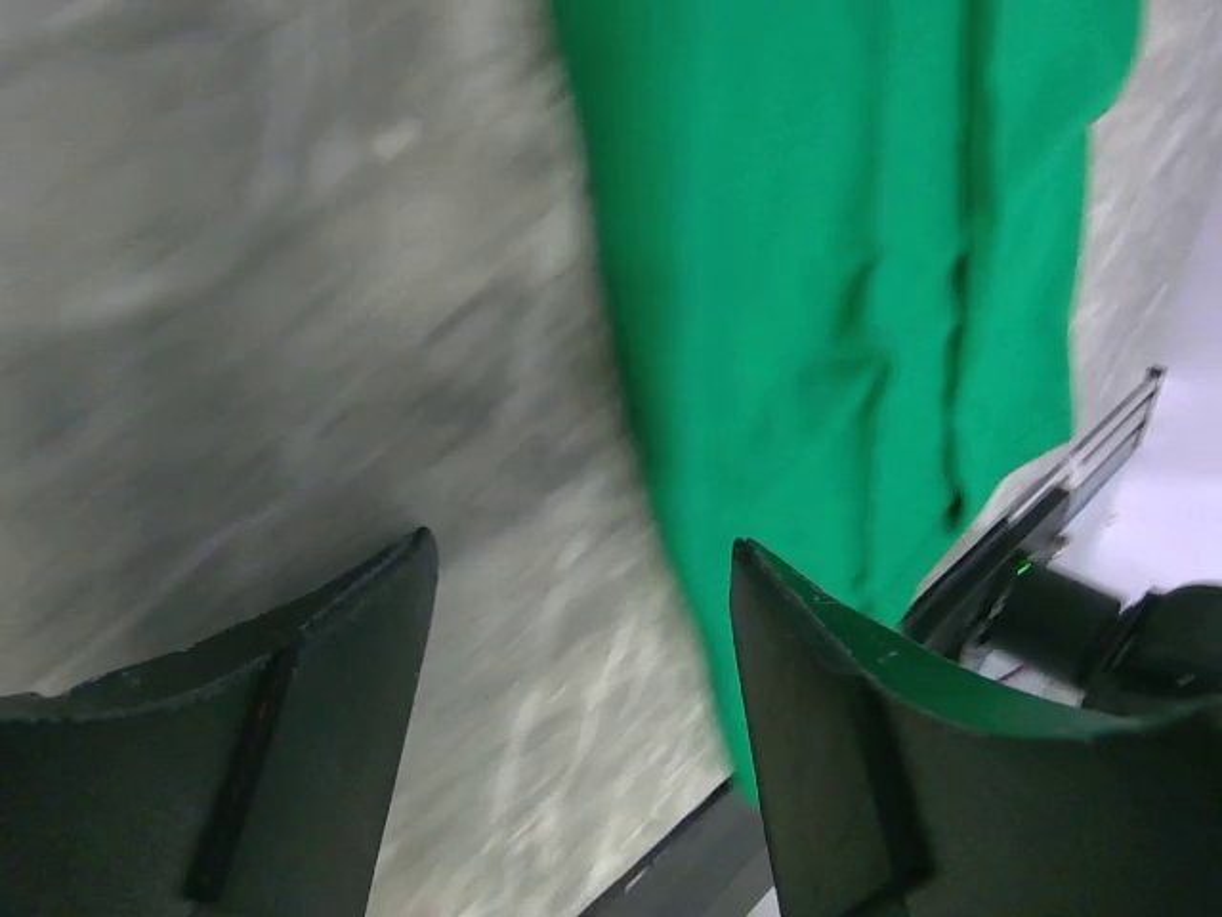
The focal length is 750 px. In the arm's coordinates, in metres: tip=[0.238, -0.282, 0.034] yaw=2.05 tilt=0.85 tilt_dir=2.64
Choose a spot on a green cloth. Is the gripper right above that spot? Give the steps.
Green cloth: at (837, 186)
Going straight down, the gripper lands at: (509, 510)
Error right in the picture ~ 0.102 m
Error up in the picture ~ 0.062 m
Picture right, in the arm's axes = (cos(yaw), sin(yaw)) = (cos(2.05), sin(2.05)) = (-0.461, 0.887)
Picture up, in the arm's axes = (-sin(yaw), cos(yaw)) = (-0.887, -0.461)
Move = error right * picture right + error up * picture up = 0.102 * (-0.461, 0.887) + 0.062 * (-0.887, -0.461) = (-0.102, 0.062) m
New position = tip + move = (0.238, -0.282) + (-0.102, 0.062) = (0.136, -0.220) m
Length of the move = sqrt((-0.102)**2 + 0.062**2) = 0.119 m
Lined up (within 0.02 m)? 0.119 >= 0.02, so no
